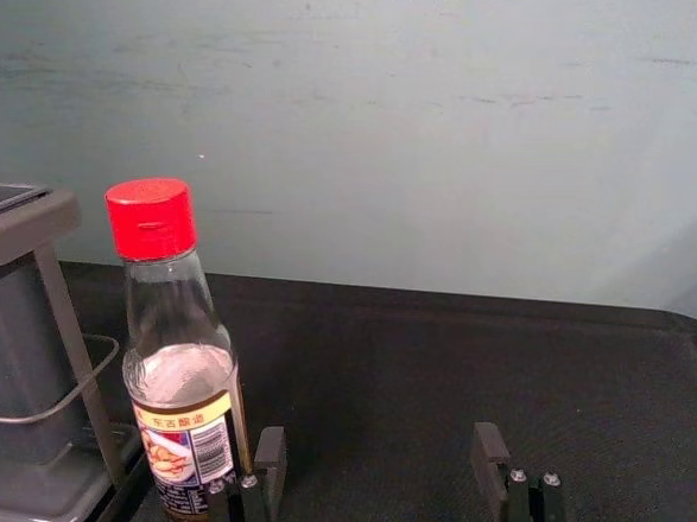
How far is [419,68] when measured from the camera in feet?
2.082

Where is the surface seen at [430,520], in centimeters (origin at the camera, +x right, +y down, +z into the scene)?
(4.5, 14.2, 25.2)

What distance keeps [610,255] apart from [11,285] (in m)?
0.761

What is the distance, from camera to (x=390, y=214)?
73.8 cm

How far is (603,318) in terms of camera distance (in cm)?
41.2

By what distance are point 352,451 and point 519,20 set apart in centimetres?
56.2

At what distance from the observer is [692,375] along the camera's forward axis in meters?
0.354

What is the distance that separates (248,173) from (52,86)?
0.328 metres

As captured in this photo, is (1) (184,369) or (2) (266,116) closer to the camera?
(1) (184,369)

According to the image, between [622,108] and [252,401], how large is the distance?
1.984ft

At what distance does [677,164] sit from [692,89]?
98 mm

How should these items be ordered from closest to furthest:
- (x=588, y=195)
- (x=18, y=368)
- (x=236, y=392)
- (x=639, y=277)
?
(x=18, y=368)
(x=236, y=392)
(x=588, y=195)
(x=639, y=277)

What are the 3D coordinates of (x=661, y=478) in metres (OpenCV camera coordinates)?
(0.189, 0.131, 0.277)

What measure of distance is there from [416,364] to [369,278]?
44.4 cm

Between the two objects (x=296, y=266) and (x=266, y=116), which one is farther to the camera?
(x=296, y=266)

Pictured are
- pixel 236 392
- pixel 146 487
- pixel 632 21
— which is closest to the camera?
pixel 236 392

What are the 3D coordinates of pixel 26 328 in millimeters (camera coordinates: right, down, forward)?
(-130, 27, 187)

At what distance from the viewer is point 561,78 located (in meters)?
0.615

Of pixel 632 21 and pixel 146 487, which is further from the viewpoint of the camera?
pixel 632 21

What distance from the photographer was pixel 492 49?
61.1 cm

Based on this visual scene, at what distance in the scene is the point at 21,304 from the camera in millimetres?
183

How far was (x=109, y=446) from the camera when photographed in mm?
244

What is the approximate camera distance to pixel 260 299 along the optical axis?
431 millimetres
